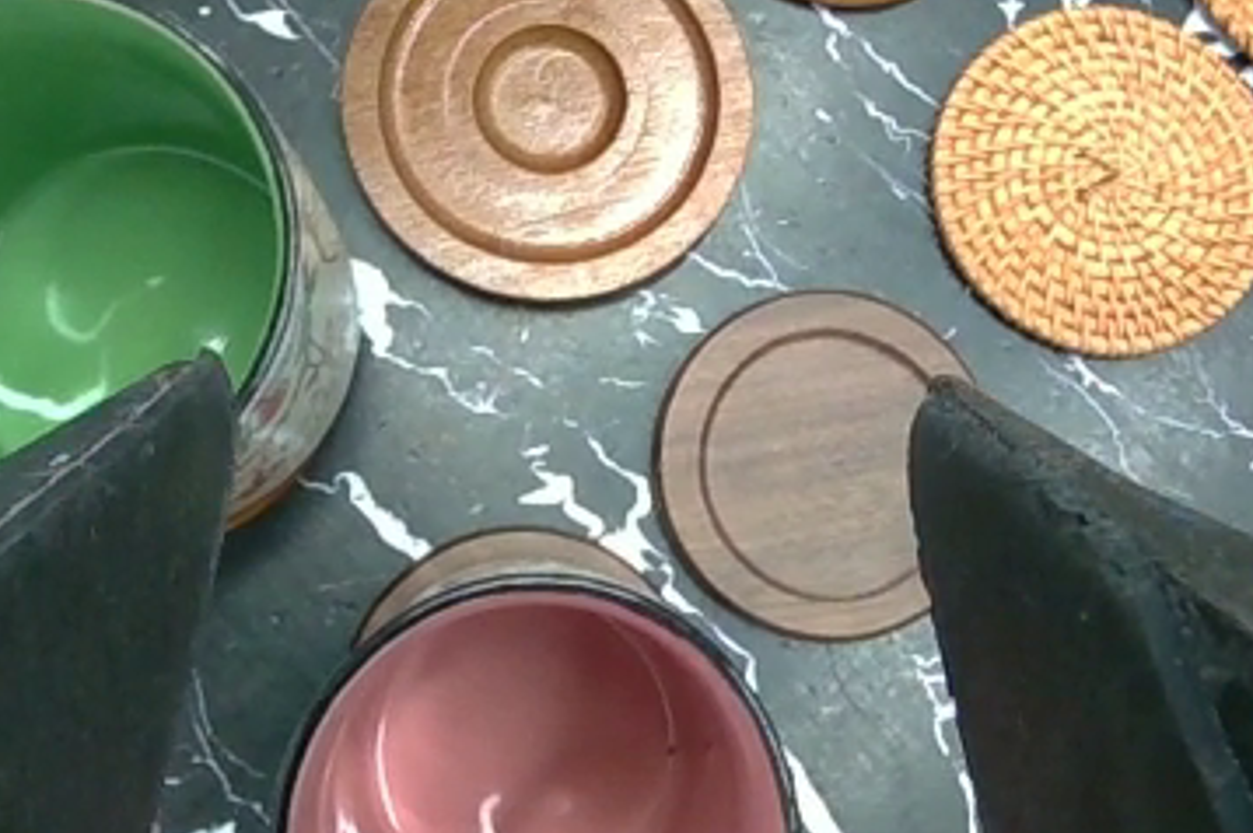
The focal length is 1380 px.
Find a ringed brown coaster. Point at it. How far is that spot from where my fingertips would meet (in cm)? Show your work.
Where the fingertips would meet: at (563, 404), depth ≈ 14.9 cm
Ringed brown coaster: at (1107, 166), depth ≈ 37.4 cm
Ahead = object depth - fingertip depth = 37.4 - 14.9 = 22.5 cm
Right of the fingertips ≈ 14.6 cm
Down from the fingertips ≈ -3.6 cm
Distance = √(ahead² + right² + down²) = √(22.5² + 14.6² + (-3.6)²) = 27.1 cm
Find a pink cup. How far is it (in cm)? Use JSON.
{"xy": [540, 831], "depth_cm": 33.2}
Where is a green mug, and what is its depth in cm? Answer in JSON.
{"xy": [12, 201], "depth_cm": 33.3}
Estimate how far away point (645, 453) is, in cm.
35.8
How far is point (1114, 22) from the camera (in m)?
0.384
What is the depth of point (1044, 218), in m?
0.371
